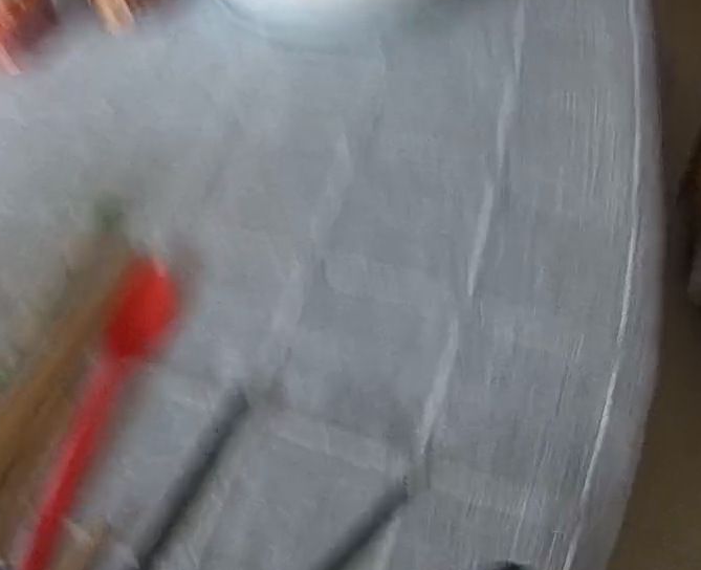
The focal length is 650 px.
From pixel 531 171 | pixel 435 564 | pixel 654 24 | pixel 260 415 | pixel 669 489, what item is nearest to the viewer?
pixel 435 564

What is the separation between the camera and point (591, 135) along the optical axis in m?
0.33

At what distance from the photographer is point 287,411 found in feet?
0.86

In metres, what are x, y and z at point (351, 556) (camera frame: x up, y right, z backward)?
(-0.104, 0.002, -0.234)

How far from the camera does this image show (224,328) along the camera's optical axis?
0.28 metres

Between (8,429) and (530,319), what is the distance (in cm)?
23.6

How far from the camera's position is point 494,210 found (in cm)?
30.5

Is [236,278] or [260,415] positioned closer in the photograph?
[260,415]

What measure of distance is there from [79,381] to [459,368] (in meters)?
0.17

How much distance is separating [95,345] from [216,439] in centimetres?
7.5

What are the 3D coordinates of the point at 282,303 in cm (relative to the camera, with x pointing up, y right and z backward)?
(-0.8, -3.0, -28.7)

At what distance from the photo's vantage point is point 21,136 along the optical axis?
1.151 feet

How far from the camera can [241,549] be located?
0.775ft

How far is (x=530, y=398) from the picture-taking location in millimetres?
261

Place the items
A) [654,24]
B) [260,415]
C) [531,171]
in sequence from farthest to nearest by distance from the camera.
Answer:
[654,24], [531,171], [260,415]

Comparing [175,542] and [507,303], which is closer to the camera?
[175,542]

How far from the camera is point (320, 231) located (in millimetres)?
304

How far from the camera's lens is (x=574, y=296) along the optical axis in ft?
0.93

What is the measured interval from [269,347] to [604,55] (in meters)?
0.27

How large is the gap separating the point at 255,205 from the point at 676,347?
427 millimetres

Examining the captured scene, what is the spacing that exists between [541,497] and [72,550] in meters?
0.20

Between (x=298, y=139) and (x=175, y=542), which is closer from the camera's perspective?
(x=175, y=542)

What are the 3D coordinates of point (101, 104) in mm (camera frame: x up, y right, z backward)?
(113, -144, -357)
